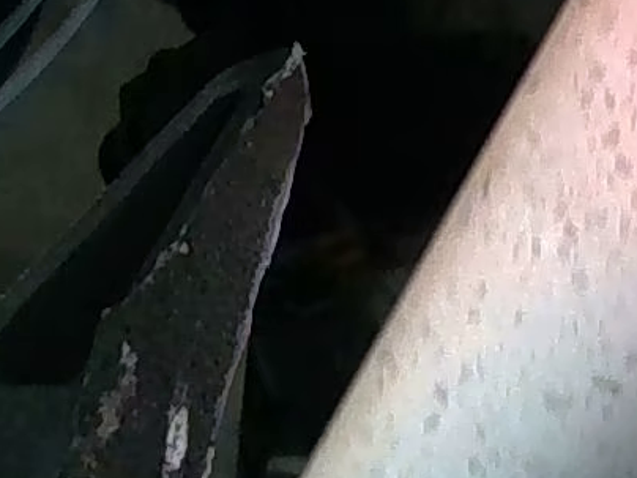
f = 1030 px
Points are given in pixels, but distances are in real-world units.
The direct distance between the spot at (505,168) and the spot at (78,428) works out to 10 centimetres.
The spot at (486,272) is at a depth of 17 centimetres.
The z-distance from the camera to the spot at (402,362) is 17 centimetres.
